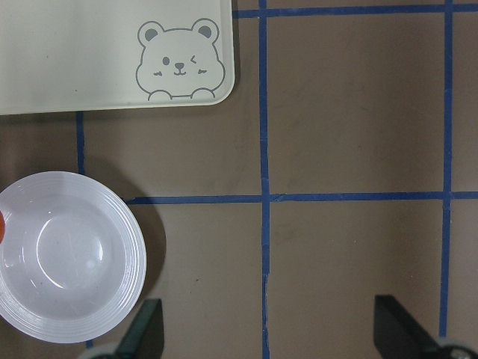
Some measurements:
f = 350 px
Q: Tell me whether the white round plate at <73, 252> is left or right of the end effector.
[1] right [2] left
A: 2
Q: In gripper-forward terms, how far away is the white round plate at <73, 252> from the tips?
[1] 3 cm [2] 14 cm [3] 6 cm [4] 30 cm
A: 4
